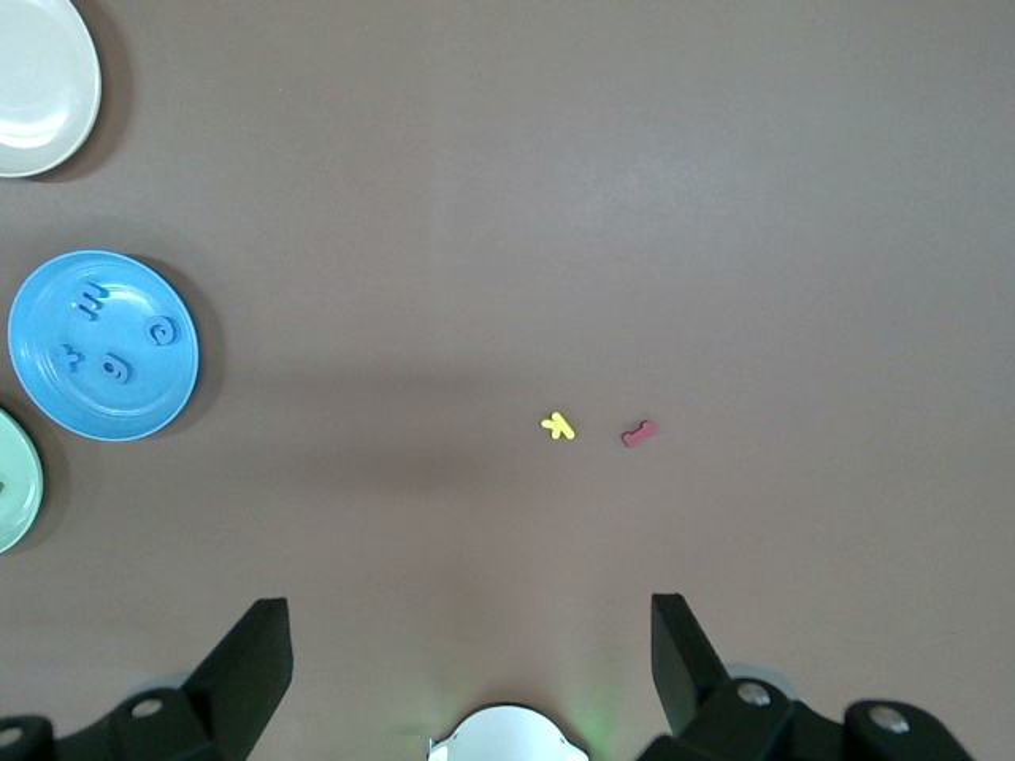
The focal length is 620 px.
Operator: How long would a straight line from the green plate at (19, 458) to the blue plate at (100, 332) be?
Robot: 17.1 cm
